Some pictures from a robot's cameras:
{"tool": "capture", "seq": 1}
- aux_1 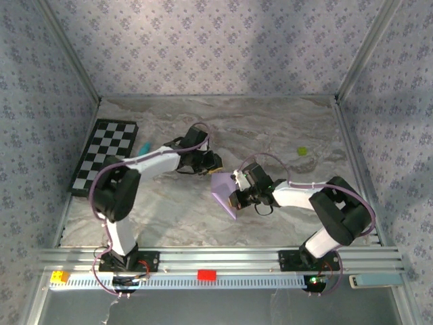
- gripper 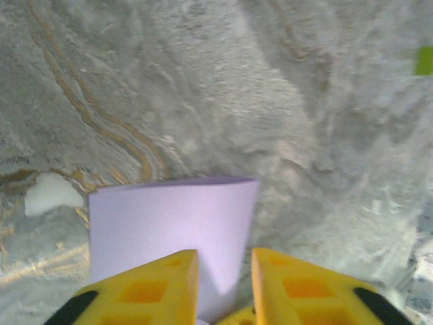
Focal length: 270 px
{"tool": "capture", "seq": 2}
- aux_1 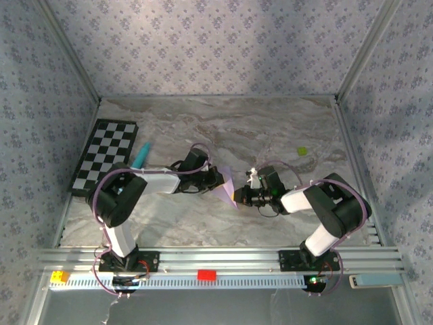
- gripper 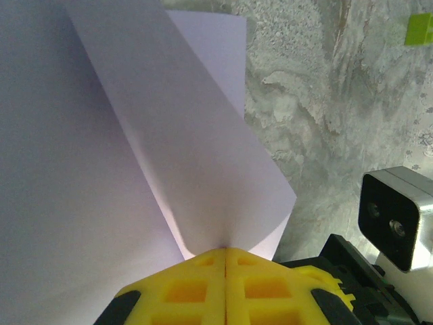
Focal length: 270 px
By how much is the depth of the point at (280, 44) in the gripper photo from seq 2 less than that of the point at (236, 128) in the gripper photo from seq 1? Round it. 3 centimetres
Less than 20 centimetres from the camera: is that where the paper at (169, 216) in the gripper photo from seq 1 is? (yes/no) yes
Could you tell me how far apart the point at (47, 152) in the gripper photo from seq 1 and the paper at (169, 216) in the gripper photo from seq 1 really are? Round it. 7 centimetres
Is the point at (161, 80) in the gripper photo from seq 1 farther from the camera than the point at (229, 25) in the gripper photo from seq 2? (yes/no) yes
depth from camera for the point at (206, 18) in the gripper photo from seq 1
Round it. 13 centimetres
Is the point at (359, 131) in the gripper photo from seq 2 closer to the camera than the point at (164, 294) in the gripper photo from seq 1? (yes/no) no
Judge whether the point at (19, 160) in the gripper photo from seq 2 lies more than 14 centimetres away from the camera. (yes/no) no
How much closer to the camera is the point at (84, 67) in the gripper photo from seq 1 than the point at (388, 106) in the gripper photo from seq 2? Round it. 21 centimetres
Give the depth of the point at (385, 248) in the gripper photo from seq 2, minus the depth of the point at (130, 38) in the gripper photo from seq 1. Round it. 3 centimetres
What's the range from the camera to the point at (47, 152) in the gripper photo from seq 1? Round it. 11 centimetres
